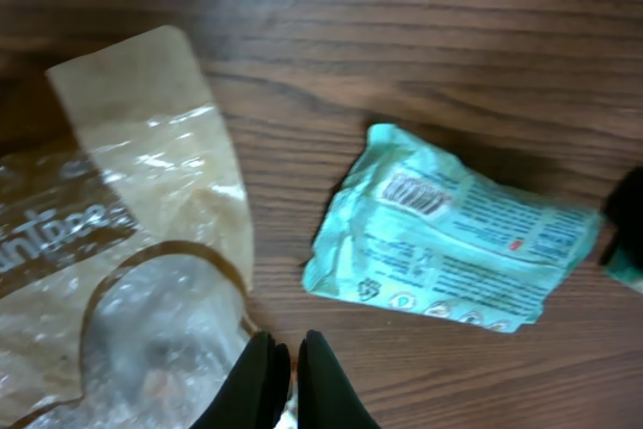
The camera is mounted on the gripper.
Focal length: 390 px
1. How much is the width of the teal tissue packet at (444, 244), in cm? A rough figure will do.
7 cm
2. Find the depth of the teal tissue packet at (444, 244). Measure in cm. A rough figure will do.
17 cm
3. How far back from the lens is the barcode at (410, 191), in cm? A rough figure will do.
16 cm
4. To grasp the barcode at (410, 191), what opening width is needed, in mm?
12 mm
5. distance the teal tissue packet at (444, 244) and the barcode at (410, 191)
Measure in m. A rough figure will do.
0.03 m
